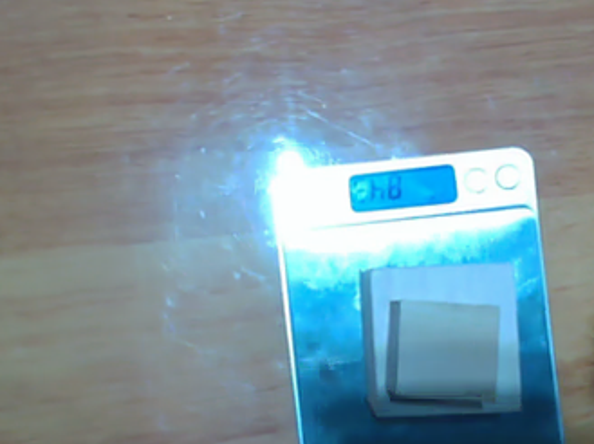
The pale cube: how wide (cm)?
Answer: Side to side, the width of the pale cube is about 3.3 cm.
